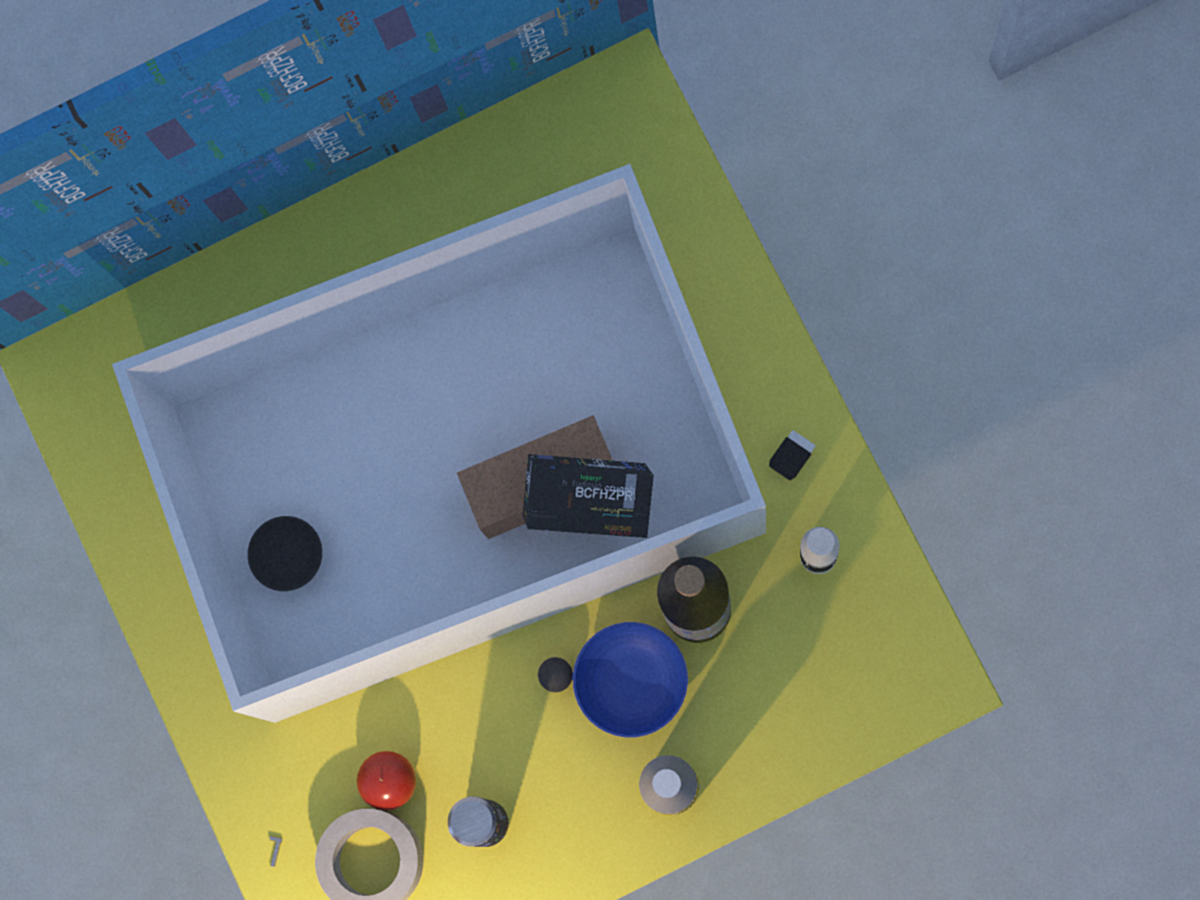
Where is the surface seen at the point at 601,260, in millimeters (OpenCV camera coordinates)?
(2, -221, 2853)

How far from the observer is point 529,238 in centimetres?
273.4

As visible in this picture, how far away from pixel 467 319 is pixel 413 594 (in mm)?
326

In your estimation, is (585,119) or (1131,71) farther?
(1131,71)

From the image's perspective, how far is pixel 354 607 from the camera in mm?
2806

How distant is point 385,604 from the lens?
9.201 feet

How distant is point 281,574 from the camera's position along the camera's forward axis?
2.814 m

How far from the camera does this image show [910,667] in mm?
2755

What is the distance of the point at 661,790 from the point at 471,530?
39.3 centimetres

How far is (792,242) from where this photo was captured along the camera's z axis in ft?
12.030

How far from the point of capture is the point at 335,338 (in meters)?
2.835

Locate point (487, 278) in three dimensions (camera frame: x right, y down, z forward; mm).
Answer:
(-130, -198, 2829)

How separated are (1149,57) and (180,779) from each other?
1797 mm

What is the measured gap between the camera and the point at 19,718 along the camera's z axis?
3.629 m

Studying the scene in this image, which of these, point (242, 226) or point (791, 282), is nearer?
point (242, 226)

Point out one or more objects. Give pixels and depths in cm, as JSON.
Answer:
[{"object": "can", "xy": [477, 822], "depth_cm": 262.6}, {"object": "ball", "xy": [555, 674], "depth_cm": 274.1}]

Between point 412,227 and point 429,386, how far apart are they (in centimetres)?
19.2

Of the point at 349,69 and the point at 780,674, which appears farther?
the point at 780,674
